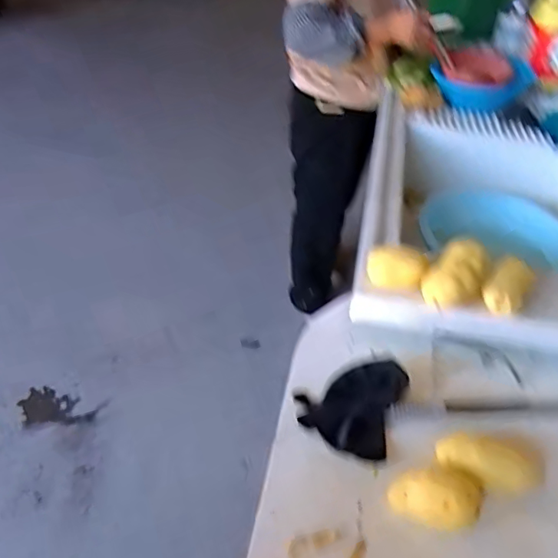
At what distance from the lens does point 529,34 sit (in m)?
1.44

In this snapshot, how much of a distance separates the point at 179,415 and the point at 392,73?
1.25 meters

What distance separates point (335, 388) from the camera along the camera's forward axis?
72.4cm

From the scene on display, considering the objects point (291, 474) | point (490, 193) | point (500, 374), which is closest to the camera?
point (291, 474)

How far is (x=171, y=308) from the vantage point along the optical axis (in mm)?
1961

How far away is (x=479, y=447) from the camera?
0.65m

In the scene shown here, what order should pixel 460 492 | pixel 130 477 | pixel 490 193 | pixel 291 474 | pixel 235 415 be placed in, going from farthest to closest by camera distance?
1. pixel 235 415
2. pixel 130 477
3. pixel 490 193
4. pixel 291 474
5. pixel 460 492

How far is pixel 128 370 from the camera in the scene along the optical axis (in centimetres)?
184.1

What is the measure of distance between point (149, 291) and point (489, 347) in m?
1.43

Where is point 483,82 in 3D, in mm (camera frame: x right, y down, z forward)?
(546, -523, 1365)

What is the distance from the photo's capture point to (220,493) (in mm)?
1583

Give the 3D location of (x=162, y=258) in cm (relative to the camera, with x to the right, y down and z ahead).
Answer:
(-43.8, -8.0, 202.7)

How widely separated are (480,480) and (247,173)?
1.47 m

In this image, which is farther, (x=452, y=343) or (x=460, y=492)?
(x=452, y=343)

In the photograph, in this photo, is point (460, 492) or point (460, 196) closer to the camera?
point (460, 492)

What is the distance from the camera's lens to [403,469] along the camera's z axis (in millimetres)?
659

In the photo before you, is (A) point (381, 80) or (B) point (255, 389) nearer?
(A) point (381, 80)

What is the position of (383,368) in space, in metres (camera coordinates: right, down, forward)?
(0.144, 0.123, 0.731)

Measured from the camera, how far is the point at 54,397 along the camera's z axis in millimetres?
1739

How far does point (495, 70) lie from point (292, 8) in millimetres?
560

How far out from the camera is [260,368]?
6.239ft

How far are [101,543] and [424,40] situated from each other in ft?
4.99

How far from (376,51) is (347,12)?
132mm
